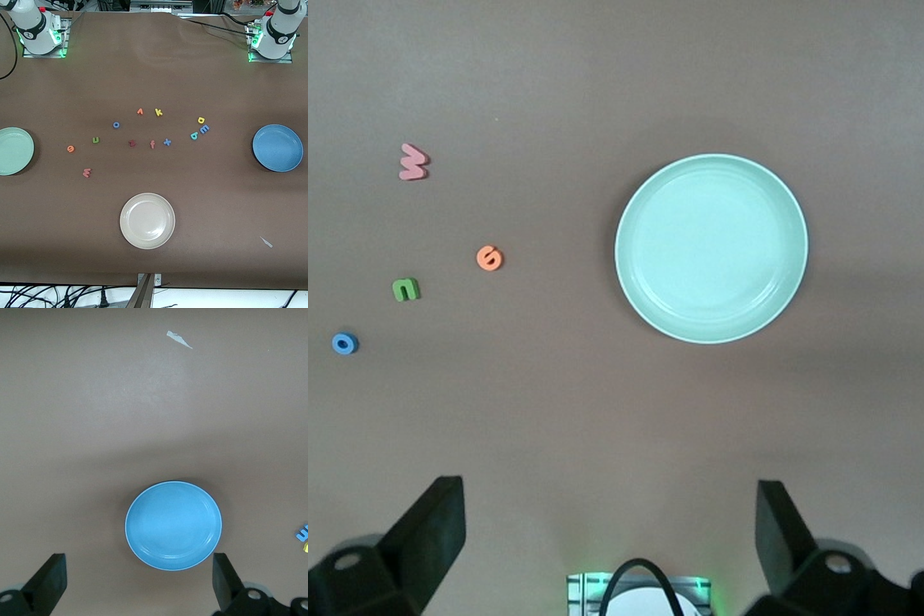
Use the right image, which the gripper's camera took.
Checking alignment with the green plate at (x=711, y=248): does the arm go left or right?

Pretty sure it's right.

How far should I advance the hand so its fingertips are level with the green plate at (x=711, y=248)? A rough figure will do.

The green plate at (x=711, y=248): 15 in.

